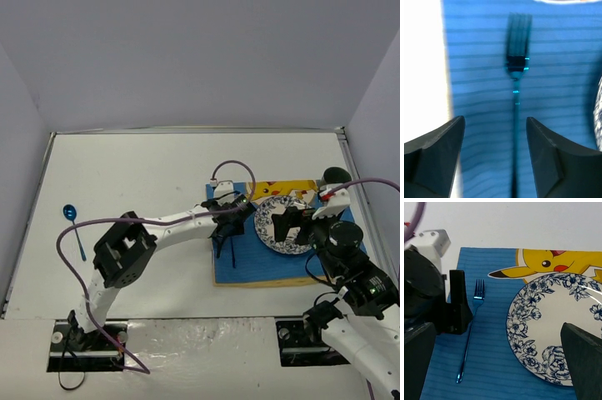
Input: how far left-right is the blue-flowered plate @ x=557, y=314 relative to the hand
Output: Right: 11.6 cm
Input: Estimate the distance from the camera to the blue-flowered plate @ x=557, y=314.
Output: Approximately 40.4 cm
